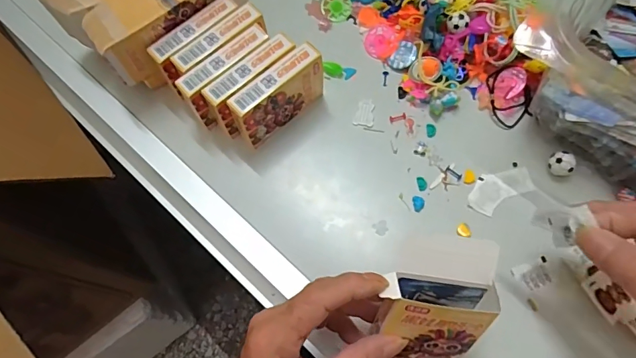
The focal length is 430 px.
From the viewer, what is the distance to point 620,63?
1.228 feet

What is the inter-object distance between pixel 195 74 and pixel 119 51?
0.230 feet

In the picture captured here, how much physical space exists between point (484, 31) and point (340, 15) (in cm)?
15.0

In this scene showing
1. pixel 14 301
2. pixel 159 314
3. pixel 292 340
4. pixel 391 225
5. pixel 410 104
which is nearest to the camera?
pixel 292 340

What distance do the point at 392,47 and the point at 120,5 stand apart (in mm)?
261

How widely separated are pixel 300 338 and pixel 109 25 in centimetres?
31.3

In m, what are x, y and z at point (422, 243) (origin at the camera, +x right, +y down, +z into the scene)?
(0.092, 0.057, 0.380)

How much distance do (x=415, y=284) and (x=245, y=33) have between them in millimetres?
260

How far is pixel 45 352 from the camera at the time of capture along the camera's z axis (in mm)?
695

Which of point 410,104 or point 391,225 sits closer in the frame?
point 391,225

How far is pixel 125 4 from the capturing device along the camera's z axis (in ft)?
1.259

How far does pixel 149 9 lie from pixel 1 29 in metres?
0.285

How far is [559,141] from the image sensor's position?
0.406 meters

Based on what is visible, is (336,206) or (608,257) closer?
(608,257)

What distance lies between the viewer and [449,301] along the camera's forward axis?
0.295 meters

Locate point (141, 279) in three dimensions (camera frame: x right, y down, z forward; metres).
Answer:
(-0.314, 0.180, 0.770)

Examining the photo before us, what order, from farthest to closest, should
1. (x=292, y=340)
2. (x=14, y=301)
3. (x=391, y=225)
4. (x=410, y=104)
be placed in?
(x=14, y=301) > (x=410, y=104) > (x=391, y=225) > (x=292, y=340)

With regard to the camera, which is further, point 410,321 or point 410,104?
point 410,104

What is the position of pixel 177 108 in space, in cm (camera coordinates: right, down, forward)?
(-14.6, -7.3, 45.0)

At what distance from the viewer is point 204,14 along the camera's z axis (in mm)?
401

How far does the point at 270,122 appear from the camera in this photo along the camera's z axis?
0.400 m

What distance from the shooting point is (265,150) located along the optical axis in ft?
1.389

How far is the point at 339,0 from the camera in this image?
1.565 feet
